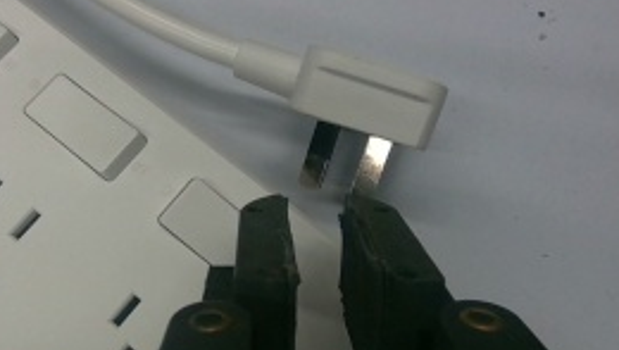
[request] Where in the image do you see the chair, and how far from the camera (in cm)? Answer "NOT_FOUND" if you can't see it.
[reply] NOT_FOUND
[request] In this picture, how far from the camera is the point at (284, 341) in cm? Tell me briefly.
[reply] Close to 7.3 cm.
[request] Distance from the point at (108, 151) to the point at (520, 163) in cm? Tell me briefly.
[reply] Best guess: 11.6 cm.
